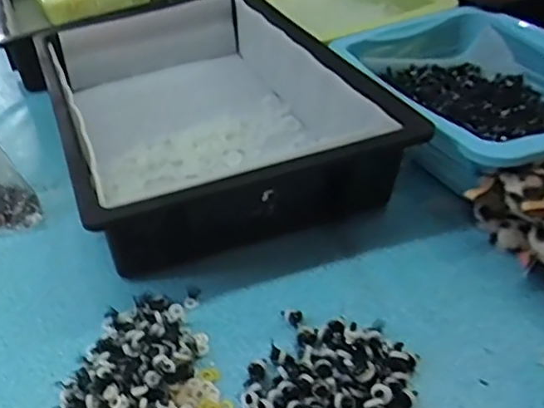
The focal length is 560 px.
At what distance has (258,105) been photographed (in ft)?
2.34

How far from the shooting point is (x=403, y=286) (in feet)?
1.65

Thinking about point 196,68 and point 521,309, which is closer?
point 521,309

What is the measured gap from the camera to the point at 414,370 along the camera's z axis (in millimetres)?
426

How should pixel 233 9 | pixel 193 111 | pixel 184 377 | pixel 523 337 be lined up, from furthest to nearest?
pixel 233 9
pixel 193 111
pixel 523 337
pixel 184 377

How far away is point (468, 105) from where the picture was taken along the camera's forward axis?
0.69m

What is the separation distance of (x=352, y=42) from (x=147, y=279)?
1.266 ft

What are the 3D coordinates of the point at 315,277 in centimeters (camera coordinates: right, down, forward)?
(3.4, 6.6, 50.8)

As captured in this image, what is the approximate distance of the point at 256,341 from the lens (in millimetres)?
451

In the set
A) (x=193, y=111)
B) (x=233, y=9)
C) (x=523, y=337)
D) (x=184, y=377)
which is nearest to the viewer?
(x=184, y=377)

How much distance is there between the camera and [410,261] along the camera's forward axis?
0.53 metres

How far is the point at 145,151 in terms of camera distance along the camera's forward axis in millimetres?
637

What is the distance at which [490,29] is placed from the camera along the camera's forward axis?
2.365 feet

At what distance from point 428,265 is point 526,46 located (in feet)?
1.01

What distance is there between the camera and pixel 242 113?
0.70 metres

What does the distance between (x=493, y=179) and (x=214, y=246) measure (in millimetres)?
236

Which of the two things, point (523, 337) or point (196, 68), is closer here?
point (523, 337)

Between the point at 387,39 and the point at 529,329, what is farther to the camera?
the point at 387,39

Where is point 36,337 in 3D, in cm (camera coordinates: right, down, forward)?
(-20.3, 11.6, 44.6)

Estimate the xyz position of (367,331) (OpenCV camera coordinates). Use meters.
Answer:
(0.069, 0.099, 0.449)

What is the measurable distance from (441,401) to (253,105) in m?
0.42

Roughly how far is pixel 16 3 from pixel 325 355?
3.143ft

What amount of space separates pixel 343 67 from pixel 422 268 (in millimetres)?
226
